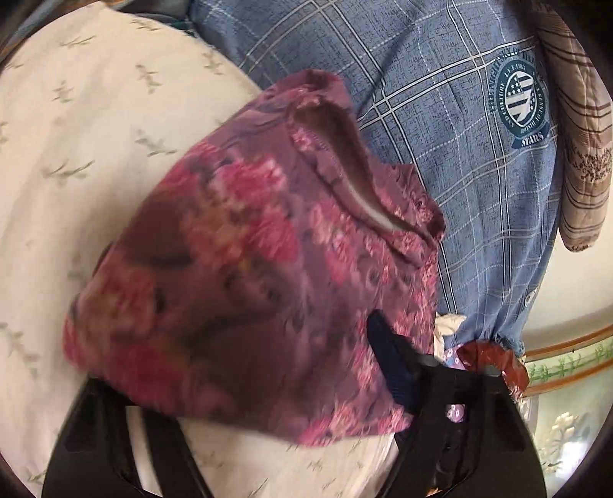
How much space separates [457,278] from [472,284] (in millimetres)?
57

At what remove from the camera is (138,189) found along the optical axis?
0.09m

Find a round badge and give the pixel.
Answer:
(522, 99)

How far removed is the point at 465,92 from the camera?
0.676 ft

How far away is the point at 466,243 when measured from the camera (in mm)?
376

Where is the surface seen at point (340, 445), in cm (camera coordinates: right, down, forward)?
(4.0, 17.9, 16.1)

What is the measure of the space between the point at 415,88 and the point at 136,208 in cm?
31.8

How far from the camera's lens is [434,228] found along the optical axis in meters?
0.27

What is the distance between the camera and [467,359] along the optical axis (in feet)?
1.84

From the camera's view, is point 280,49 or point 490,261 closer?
point 280,49

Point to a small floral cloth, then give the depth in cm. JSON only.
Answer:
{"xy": [456, 356], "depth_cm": 57.9}

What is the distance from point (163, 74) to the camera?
0.326 feet

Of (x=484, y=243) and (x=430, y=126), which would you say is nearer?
(x=430, y=126)

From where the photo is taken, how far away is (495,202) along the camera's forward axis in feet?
1.02

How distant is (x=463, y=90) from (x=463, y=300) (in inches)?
18.10

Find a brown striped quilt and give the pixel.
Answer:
[579, 134]

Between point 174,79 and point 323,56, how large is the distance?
187 mm

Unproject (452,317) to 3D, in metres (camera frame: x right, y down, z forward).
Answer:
(0.359, 0.153, 0.447)

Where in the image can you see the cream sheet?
(77, 134)

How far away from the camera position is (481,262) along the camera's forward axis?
0.40 metres

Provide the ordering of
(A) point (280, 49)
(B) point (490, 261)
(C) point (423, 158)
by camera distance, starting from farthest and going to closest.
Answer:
(B) point (490, 261) → (C) point (423, 158) → (A) point (280, 49)
